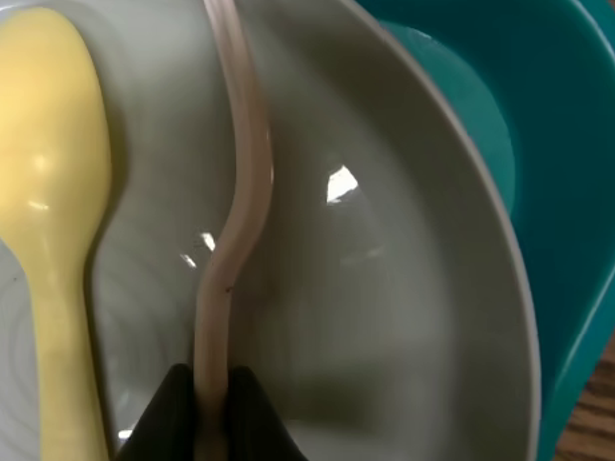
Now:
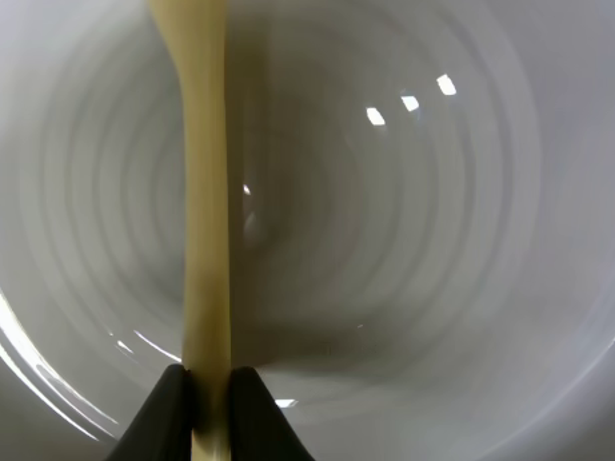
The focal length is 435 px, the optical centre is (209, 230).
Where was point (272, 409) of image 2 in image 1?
on the gripper
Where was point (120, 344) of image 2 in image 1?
out of view
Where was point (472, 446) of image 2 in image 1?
out of view
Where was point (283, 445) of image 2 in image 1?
on the gripper
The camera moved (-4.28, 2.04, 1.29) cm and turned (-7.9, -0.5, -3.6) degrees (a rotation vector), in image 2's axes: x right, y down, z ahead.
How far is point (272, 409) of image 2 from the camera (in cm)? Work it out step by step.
In image 1: it moves with the camera, so can't triangulate
Depth ~ 7.1 cm
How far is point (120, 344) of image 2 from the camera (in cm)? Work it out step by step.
In image 1: out of view, so can't triangulate
Depth ~ 10.8 cm
